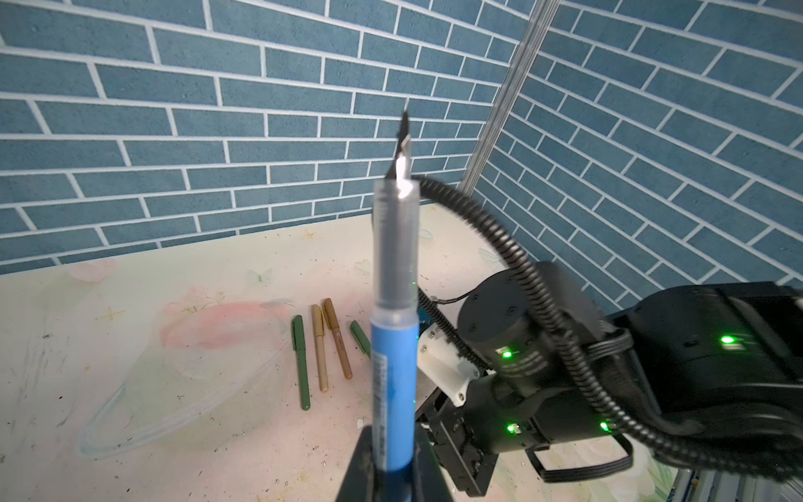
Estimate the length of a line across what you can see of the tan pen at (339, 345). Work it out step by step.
True span ≈ 13.4 cm
Edge pixels: (325, 299), (350, 378)
Span in the image = √((350 − 325)² + (378 − 299)²) = 83 px
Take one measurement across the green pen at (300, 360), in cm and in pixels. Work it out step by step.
True span ≈ 13.6 cm
Edge pixels: (296, 315), (305, 410)
Span in the image = √((305 − 296)² + (410 − 315)²) = 95 px
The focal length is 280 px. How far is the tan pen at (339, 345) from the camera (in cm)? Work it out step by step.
Depth = focal length × true span ÷ span in the image = 280 × 13.4 ÷ 83 = 45.2 cm
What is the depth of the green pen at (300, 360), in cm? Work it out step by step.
Depth = focal length × true span ÷ span in the image = 280 × 13.6 ÷ 95 = 40.1 cm
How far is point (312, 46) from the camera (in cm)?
42.4
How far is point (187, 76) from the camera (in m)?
0.37
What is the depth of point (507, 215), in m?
0.80
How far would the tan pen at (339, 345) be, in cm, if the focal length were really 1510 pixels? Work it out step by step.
Depth = focal length × true span ÷ span in the image = 1510 × 13.4 ÷ 83 = 243.8 cm
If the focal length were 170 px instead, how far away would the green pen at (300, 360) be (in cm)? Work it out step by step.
Depth = focal length × true span ÷ span in the image = 170 × 13.6 ÷ 95 = 24.3 cm
